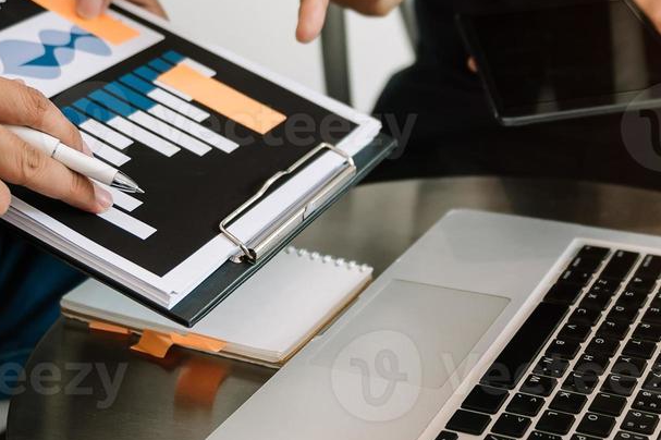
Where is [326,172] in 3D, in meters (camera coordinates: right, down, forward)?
(0.00, -0.03, 0.83)

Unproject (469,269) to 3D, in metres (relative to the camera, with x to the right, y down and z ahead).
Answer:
(0.11, 0.04, 0.86)

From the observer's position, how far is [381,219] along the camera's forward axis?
1.02 meters

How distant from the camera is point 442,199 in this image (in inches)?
41.3

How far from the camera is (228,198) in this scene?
0.78 metres

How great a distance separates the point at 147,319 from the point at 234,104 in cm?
17

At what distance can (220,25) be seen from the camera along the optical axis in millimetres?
2116

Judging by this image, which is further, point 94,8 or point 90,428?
point 94,8

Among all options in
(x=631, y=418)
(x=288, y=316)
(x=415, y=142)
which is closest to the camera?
(x=631, y=418)

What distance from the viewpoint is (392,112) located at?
4.41 feet

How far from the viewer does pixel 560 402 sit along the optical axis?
679mm

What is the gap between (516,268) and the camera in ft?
2.81

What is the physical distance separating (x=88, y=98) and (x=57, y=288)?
1.09 feet

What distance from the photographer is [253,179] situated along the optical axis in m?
0.80

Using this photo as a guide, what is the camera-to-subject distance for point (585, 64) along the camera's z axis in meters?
0.99

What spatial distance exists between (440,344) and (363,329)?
6cm

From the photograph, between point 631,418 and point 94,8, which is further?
point 94,8

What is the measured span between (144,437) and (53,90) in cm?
26

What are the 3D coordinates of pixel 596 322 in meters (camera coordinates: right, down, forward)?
(0.18, 0.07, 0.77)

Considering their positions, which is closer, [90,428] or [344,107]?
[90,428]

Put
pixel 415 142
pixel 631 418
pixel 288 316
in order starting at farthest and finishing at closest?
pixel 415 142 → pixel 288 316 → pixel 631 418

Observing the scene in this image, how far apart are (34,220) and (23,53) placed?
19 centimetres

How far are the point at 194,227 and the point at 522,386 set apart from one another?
232mm
